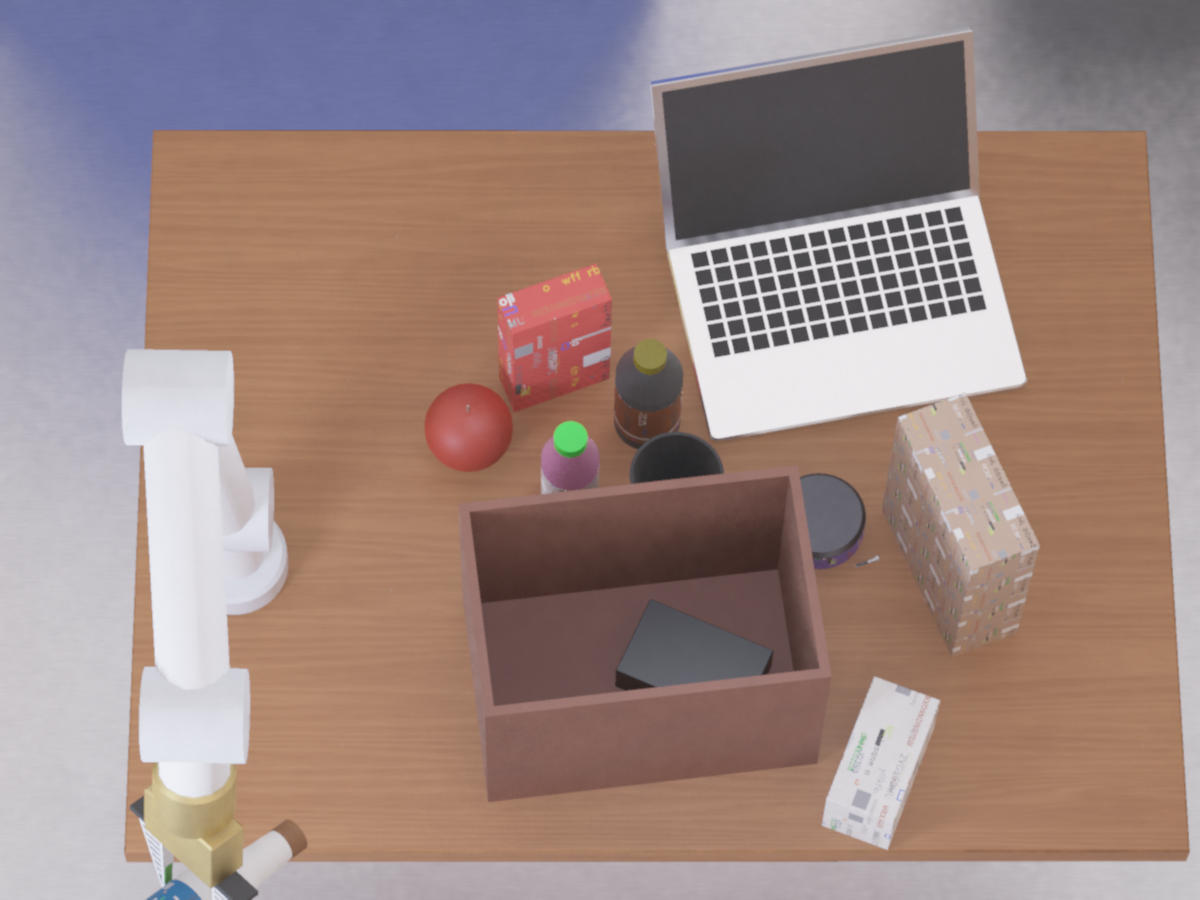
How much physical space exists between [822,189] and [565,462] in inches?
16.12

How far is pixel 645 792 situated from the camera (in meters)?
4.06

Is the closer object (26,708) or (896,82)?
(896,82)

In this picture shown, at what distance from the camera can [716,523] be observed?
4027 millimetres

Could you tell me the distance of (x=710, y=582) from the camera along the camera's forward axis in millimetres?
4141

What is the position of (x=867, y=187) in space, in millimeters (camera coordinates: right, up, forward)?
(253, 249, 4265)

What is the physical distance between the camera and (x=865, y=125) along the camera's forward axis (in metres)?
4.22

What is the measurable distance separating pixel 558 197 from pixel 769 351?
0.853ft

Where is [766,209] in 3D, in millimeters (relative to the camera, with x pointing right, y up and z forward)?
(158, 228, 4260)

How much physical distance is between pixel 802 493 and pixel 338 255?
50.7 centimetres

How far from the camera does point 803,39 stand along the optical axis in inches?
213.40

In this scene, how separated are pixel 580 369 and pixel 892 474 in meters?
0.32

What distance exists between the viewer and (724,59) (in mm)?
5408

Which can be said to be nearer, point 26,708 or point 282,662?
point 282,662

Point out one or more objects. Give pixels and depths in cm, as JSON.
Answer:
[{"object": "laptop", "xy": [832, 236], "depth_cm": 427.5}, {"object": "bottle", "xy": [647, 393], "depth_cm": 409.6}]

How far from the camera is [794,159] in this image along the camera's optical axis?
13.882ft

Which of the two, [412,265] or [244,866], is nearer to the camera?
[244,866]

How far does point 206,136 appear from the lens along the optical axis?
4.33 meters
